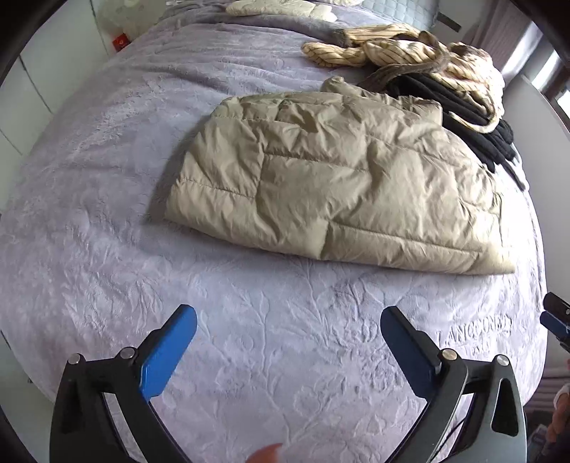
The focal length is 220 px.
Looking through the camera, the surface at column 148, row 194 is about 28.8 cm away.
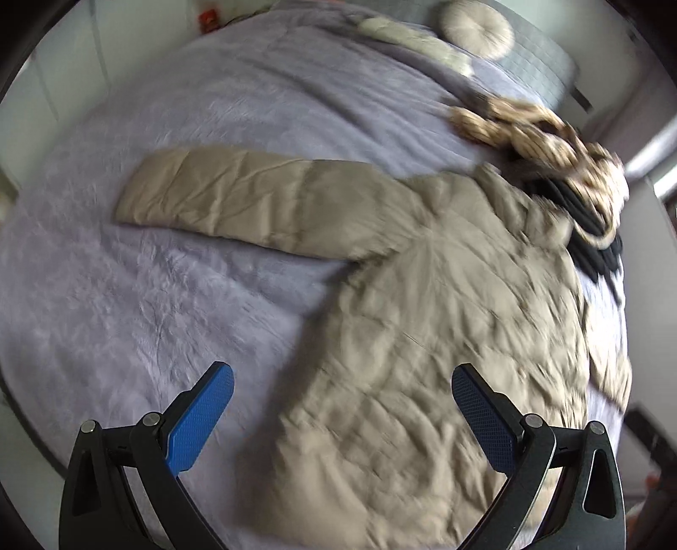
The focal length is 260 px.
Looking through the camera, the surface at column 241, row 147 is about 33.0 cm away.
